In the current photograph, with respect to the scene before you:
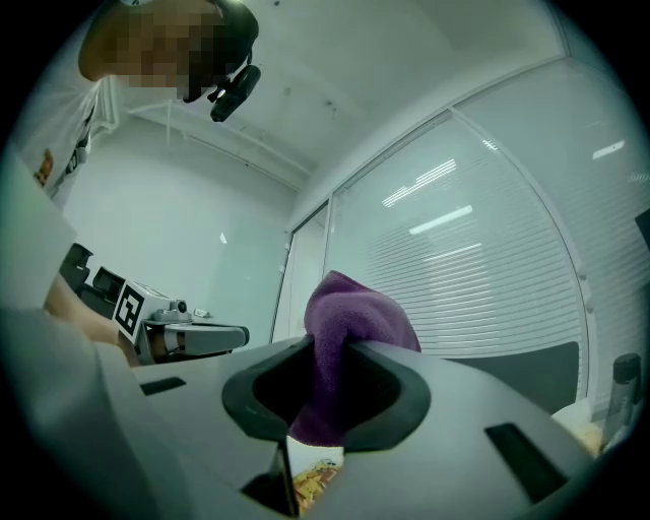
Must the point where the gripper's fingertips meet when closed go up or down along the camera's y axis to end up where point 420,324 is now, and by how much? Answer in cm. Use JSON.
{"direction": "down", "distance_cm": 20.7}

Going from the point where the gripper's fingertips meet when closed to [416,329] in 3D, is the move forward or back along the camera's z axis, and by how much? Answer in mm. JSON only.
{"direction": "forward", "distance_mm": 426}

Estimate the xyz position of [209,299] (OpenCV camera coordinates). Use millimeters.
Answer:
(-1290, 438, 1418)

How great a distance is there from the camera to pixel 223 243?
165.7cm

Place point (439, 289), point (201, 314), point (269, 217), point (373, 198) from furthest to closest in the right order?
point (269, 217) → point (201, 314) → point (373, 198) → point (439, 289)

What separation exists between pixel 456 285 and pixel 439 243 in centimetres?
19.7

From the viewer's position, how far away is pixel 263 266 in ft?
6.019

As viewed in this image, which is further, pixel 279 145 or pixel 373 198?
pixel 279 145

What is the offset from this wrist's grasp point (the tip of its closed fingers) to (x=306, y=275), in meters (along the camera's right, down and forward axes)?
(-0.316, 0.201, 2.223)

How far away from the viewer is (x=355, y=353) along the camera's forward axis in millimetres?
81

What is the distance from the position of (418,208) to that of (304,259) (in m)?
1.871

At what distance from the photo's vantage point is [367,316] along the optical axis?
0.105 meters

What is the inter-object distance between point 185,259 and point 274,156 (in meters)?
2.006

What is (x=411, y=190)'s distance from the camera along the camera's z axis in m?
0.769

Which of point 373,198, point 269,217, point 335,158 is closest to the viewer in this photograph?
point 373,198

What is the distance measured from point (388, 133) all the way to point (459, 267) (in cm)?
125.2

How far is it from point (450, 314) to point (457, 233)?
326mm

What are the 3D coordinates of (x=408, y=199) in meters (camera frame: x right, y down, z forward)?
(0.457, -0.335, 0.770)

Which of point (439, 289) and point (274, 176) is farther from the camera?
point (274, 176)

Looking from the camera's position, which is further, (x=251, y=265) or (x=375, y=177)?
(x=251, y=265)

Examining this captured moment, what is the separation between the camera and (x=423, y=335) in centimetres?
50.4

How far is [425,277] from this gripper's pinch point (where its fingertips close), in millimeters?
633

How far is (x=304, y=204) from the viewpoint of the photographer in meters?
2.019

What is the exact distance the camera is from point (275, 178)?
2314mm

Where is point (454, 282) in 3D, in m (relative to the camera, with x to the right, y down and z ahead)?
(0.478, 0.089, 0.477)

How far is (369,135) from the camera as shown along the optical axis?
1.294 m

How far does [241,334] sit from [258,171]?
2745mm
